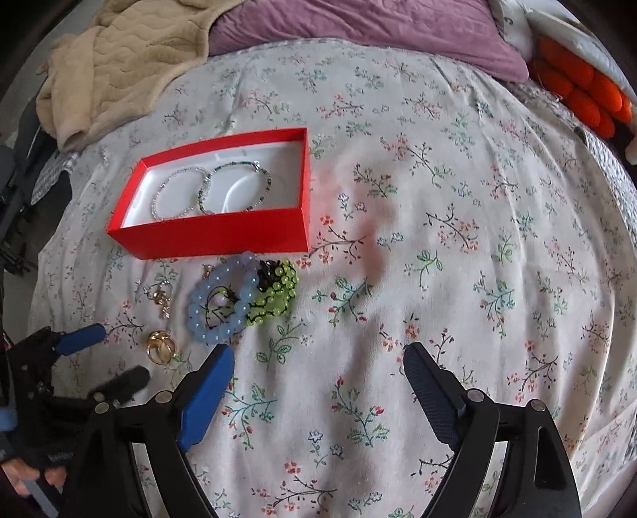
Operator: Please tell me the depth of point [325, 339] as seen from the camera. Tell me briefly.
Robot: I'd estimate 171 mm.
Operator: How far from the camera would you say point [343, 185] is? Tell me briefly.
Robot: Close to 224 mm.
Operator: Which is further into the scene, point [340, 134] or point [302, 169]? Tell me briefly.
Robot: point [340, 134]
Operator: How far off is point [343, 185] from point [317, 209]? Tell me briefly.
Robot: Around 38 mm, point to point.
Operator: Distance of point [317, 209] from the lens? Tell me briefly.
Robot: 216 mm, roughly.
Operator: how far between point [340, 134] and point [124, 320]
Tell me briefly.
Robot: Somewhere around 302 mm.
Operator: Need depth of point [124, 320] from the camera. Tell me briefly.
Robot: It's 181 mm away.
